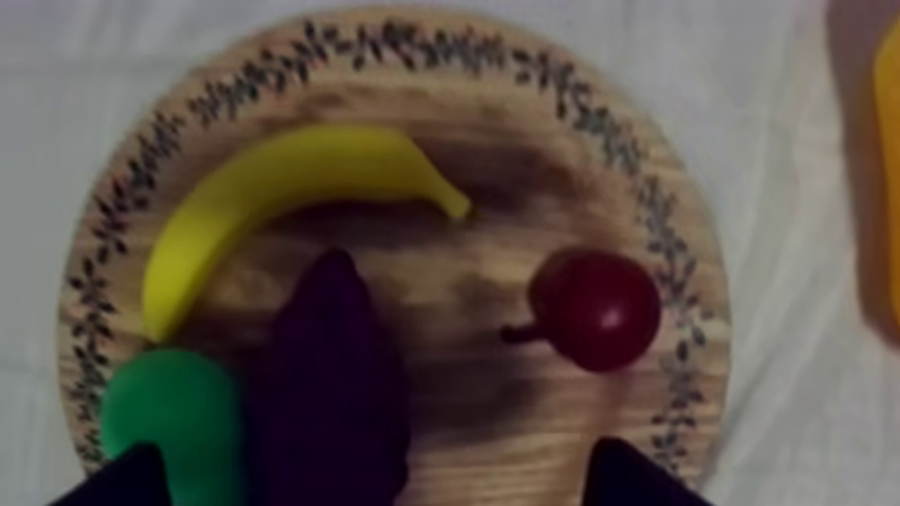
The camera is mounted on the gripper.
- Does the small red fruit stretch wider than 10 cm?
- no
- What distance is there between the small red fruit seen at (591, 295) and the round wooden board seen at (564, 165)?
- 6.8 cm
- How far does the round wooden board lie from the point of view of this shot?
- 27.3 cm
